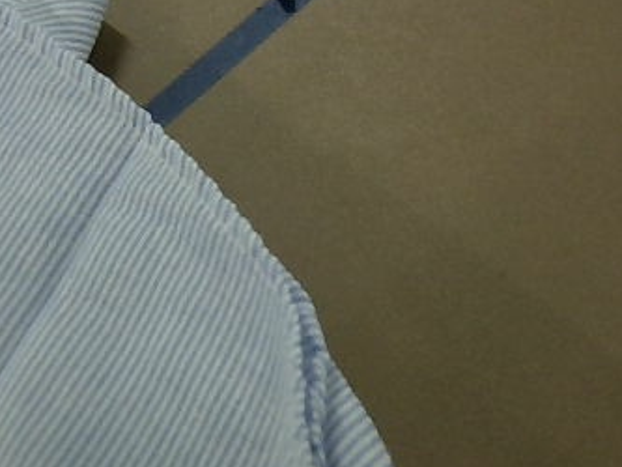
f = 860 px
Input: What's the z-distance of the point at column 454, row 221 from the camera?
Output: 8.4 inches from the camera.
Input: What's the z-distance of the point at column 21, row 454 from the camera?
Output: 7.6 inches from the camera.
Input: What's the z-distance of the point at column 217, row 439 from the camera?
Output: 7.4 inches from the camera.
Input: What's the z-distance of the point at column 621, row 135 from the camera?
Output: 8.3 inches from the camera.
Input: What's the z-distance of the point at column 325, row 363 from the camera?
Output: 7.0 inches from the camera.
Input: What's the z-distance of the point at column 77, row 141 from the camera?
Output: 8.6 inches from the camera.
